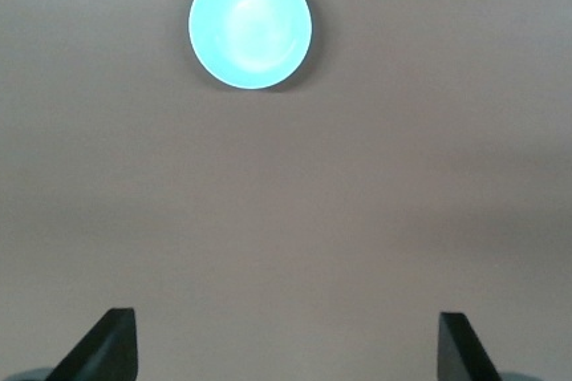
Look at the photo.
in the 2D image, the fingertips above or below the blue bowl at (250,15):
below
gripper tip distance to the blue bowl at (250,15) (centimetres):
41.7
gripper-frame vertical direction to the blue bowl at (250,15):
up
